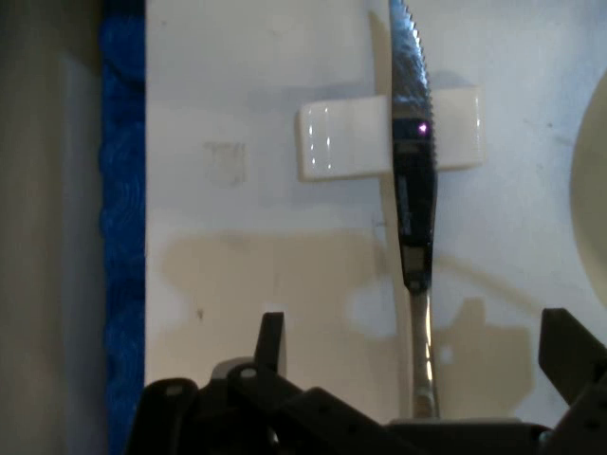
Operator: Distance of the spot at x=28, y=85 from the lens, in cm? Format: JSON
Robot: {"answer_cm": 58.1}
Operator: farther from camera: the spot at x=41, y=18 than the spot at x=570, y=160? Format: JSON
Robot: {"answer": true}
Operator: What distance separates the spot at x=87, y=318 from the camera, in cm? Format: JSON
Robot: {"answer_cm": 59.3}
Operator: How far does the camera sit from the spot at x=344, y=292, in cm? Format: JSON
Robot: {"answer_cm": 25.9}
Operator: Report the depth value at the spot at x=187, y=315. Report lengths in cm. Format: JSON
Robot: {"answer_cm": 27.0}
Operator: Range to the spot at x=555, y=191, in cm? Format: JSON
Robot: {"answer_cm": 24.4}
